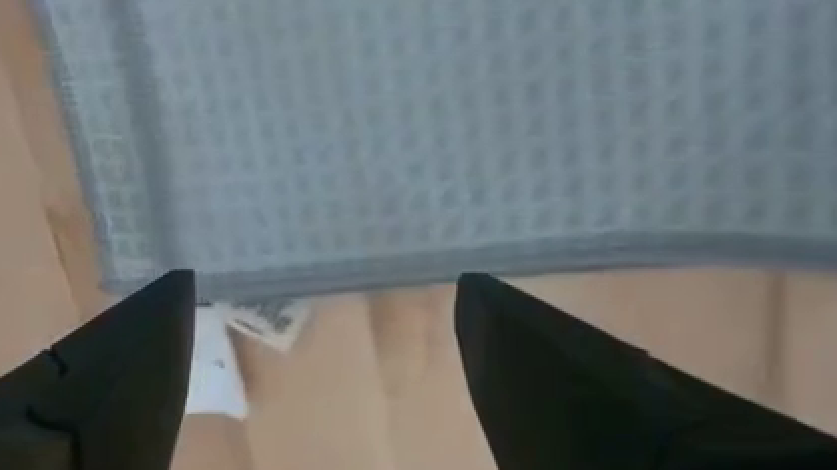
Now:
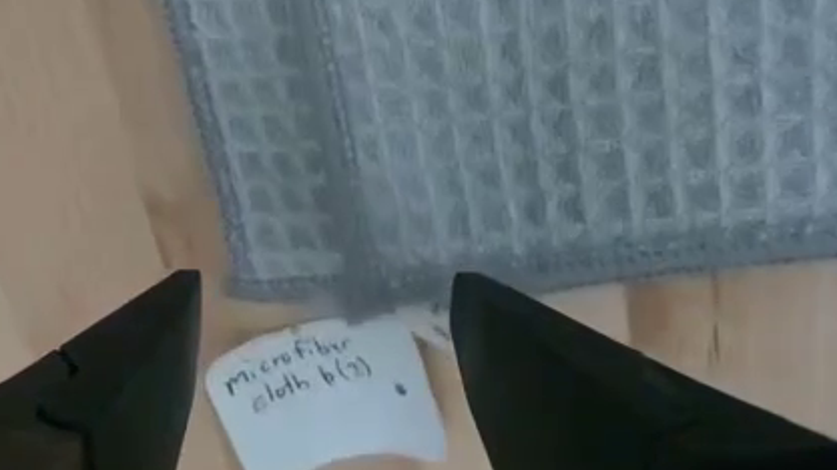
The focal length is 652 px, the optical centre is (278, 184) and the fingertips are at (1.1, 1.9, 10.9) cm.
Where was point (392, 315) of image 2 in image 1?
[210, 308]
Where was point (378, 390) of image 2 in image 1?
[203, 364]
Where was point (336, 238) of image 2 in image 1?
[165, 249]
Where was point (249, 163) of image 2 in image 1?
[113, 198]
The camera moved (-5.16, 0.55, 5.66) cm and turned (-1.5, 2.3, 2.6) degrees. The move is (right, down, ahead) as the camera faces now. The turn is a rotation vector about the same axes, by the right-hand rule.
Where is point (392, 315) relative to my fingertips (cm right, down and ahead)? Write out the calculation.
Match in image 1: (210, 308)
Lens distortion: small
Corrected for the turn = (210, 308) rotated by (1.5, -2.3, -2.6) degrees = (189, 294)
Disparity in x = 189 - 392 = -203 px
Pixels from centre = 189 - 278 = -89 px
Depth = (focal length * move right - pixels from centre * move ahead) / disparity = (652 * (-5.16) - (-89) * 5.66) / (-203) = (-3364.32 - (-503.74)) / (-203) = -2860.58 / (-203) = 14.1 cm
Right of the camera = (x - centre x) * depth / focal length = (392 - 278) * 14.1 / 652 = 2.5 cm
Down from the camera = (y - centre y) * depth / focal length = (315 - 184) * 14.1 / 652 = 2.8 cm
From the fingertips = (right, down, depth) - fingertips = (2.5, 2.8, 14.1) - (1.1, 1.9, 10.9) = (1.4, 0.9, 3.2) cm
If I closed now, would that point be between the fingertips? no
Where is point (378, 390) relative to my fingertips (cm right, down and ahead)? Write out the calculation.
Match in image 1: (203, 364)
Lens distortion: small
Corrected for the turn = (203, 364) rotated by (1.5, -2.3, -2.6) degrees = (185, 350)
Disparity in x = 185 - 378 = -193 px
Pixels from centre = 185 - 278 = -93 px
Depth = (focal length * move right - pixels from centre * move ahead) / disparity = (652 * (-5.16) - (-93) * 5.66) / (-193) = (-3364.32 - (-526.38)) / (-193) = -2837.94 / (-193) = 14.7 cm
Right of the camera = (x - centre x) * depth / focal length = (378 - 278) * 14.7 / 652 = 2.3 cm
Down from the camera = (y - centre y) * depth / focal length = (390 - 184) * 14.7 / 652 = 4.6 cm
From the fingertips = (right, down, depth) - fingertips = (2.3, 4.6, 14.7) - (1.1, 1.9, 10.9) = (1.2, 2.7, 3.8) cm
If I closed now, would that point be between the fingertips? no
